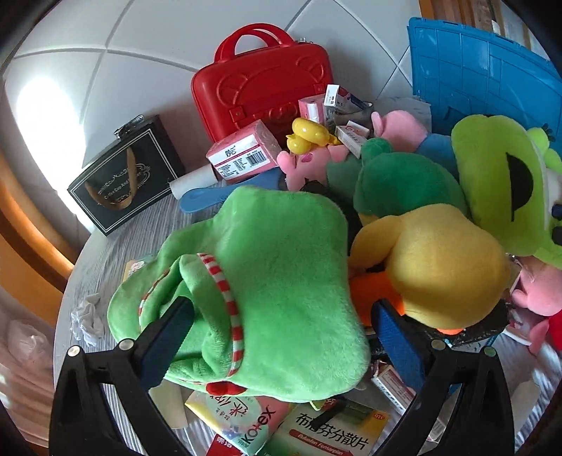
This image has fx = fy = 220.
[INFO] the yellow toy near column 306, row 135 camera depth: 257mm
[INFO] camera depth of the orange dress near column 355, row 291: not found
